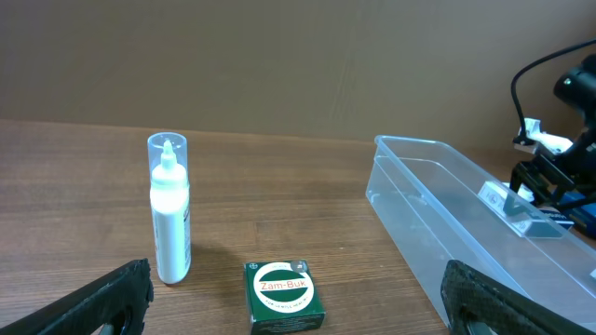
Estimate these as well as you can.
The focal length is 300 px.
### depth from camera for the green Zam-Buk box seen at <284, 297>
26.8 cm

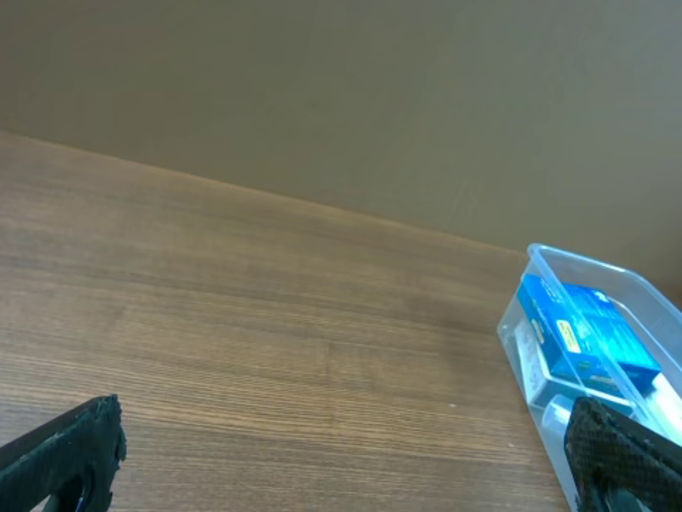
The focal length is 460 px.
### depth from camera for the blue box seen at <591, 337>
36.2 cm

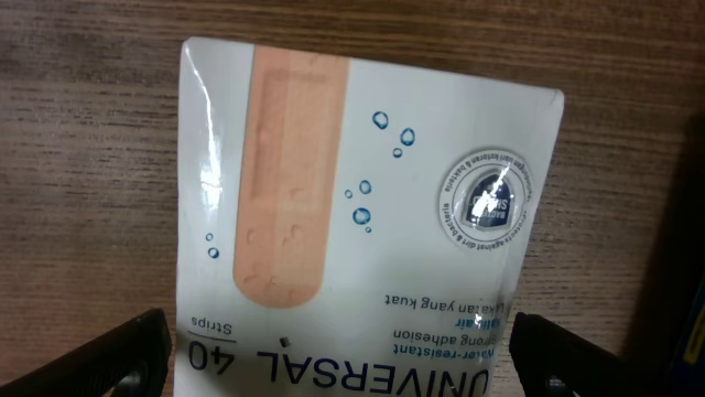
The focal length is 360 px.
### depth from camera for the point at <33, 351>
12.2 cm

